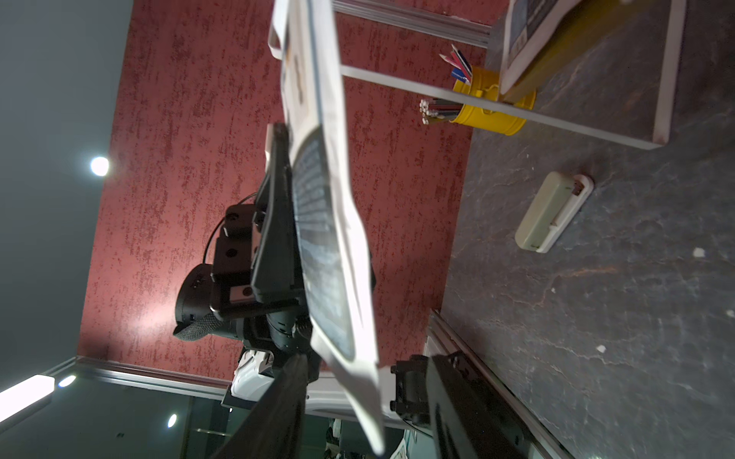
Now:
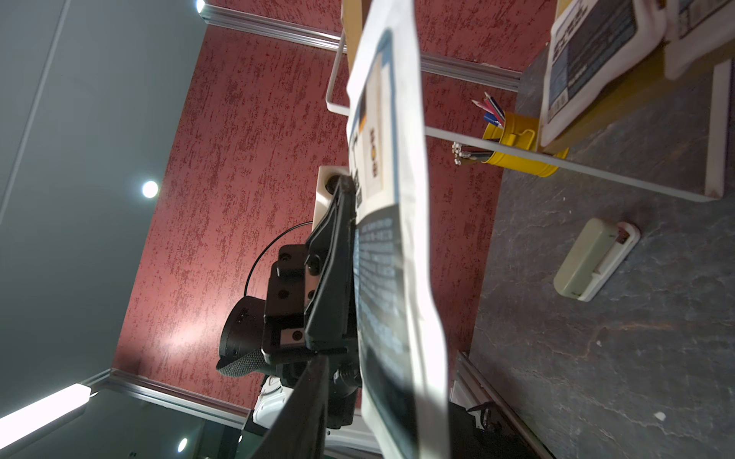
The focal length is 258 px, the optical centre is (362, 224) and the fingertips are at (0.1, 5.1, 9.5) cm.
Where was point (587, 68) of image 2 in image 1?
[545, 1]
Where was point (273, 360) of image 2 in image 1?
[224, 316]
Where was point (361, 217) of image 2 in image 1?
[294, 156]
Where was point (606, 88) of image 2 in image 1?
[563, 23]
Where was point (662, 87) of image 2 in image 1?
[617, 17]
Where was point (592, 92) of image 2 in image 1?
[549, 28]
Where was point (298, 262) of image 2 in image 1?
[246, 221]
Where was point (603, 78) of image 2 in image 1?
[560, 11]
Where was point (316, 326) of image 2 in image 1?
[262, 277]
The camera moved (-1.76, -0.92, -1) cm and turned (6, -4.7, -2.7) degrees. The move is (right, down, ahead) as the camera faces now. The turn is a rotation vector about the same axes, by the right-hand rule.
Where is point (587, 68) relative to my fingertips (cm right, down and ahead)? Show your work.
In image 1: (545, 1)
Lens distortion: small, but non-square pixels can throw off triangulation
Depth ≈ 17.6 cm
Right of the camera ≈ 15.4 cm
Down from the camera ≈ -10.0 cm
From the fingertips = (right, down, depth) − fingertips = (15.4, -10.0, 17.6) − (0.1, 5.1, 9.5) = (15.3, -15.1, 8.1) cm
If I closed now, would that point be between the fingertips? no
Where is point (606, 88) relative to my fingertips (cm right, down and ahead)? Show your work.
In image 1: (563, 23)
Lens distortion: small, but non-square pixels can throw off triangulation
Depth ≈ 16.3 cm
Right of the camera ≈ 15.5 cm
Down from the camera ≈ -8.0 cm
From the fingertips = (right, down, depth) − fingertips = (15.5, -8.0, 16.3) − (0.1, 5.1, 9.5) = (15.4, -13.1, 6.8) cm
If I closed now, would that point be between the fingertips? no
